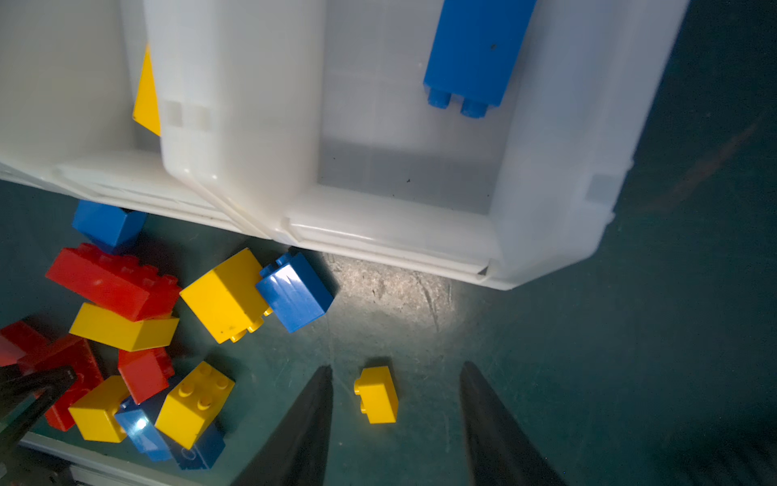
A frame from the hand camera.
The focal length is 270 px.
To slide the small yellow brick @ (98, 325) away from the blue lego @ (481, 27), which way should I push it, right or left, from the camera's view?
left

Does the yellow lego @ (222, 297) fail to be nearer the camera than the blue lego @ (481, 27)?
yes

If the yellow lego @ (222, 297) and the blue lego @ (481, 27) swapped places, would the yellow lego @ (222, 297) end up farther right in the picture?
yes

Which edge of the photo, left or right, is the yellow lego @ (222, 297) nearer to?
left

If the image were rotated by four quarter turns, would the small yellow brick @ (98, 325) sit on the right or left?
left

